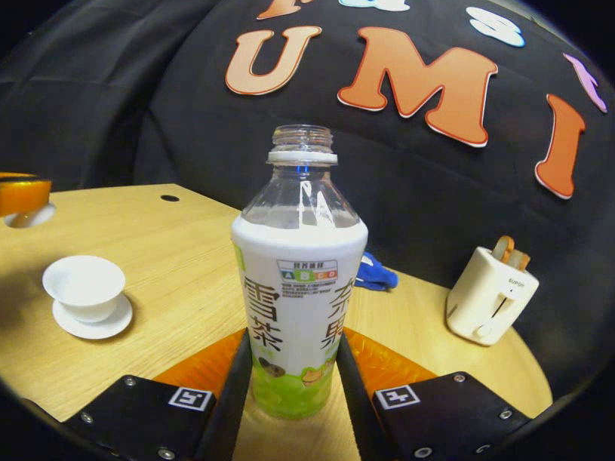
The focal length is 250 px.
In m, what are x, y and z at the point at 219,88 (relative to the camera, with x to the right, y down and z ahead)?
(-0.243, -0.461, 0.549)

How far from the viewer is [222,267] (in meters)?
0.350

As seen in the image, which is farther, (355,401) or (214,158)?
(214,158)

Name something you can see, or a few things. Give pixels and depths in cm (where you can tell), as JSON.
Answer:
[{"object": "cup", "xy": [84, 287]}, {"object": "bottle", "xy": [298, 280], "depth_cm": 7.5}]

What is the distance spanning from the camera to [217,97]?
561mm

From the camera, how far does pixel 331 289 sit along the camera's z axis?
80mm

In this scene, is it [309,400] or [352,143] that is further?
[352,143]

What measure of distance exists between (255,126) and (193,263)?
0.421 m

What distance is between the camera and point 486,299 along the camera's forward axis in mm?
283

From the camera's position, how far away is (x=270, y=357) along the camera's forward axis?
0.094 m

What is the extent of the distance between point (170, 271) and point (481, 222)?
575 mm

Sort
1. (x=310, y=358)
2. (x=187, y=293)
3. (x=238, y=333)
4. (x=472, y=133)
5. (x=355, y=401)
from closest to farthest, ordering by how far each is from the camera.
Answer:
(x=355, y=401) → (x=310, y=358) → (x=238, y=333) → (x=187, y=293) → (x=472, y=133)

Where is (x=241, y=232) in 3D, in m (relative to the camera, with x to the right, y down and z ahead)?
(-0.022, 0.001, 0.079)

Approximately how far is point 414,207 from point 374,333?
0.996ft

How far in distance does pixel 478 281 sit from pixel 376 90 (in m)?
0.470

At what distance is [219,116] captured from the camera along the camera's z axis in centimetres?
57.3

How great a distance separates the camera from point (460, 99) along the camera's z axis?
0.366m

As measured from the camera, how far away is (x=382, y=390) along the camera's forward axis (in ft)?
0.211
